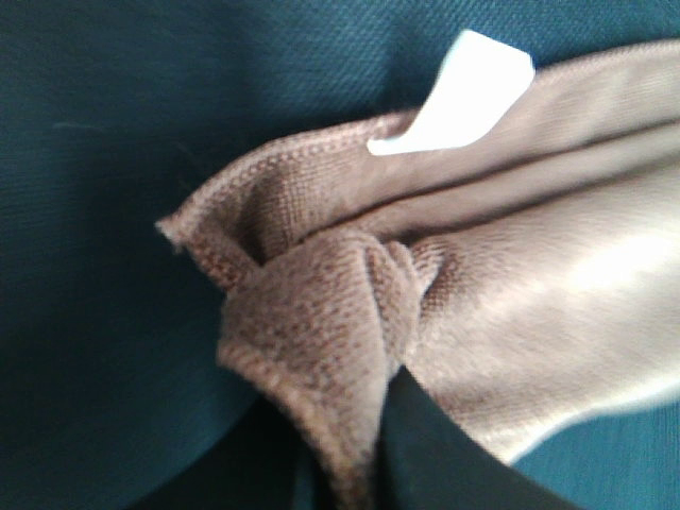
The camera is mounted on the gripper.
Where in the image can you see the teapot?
no teapot in this image

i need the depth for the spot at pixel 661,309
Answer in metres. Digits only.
0.189

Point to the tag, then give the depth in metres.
469,96, 0.153 meters

